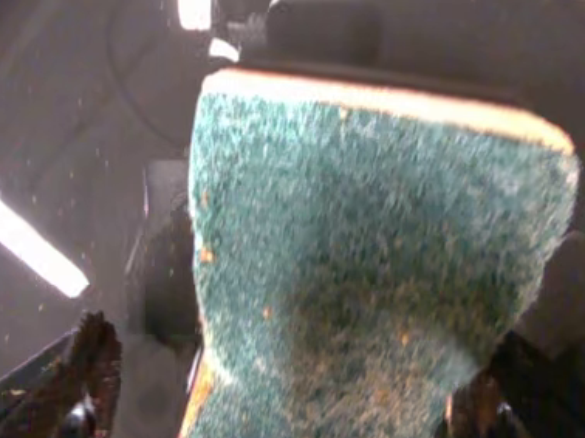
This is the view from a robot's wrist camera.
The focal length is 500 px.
In a straight line, how far is the green scouring sponge from the fingertips? Use centimeters. Roughly is fine.
4cm
